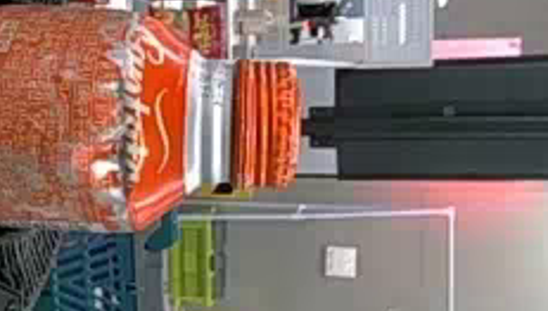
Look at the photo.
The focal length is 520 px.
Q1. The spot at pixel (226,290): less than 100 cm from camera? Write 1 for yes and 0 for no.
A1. 0

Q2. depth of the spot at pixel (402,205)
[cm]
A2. About 216.1 cm

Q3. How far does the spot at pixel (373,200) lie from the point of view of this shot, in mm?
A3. About 2182 mm

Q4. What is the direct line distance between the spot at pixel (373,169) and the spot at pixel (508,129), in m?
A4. About 0.372 m

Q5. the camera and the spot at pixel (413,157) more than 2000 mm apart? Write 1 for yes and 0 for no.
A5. 0

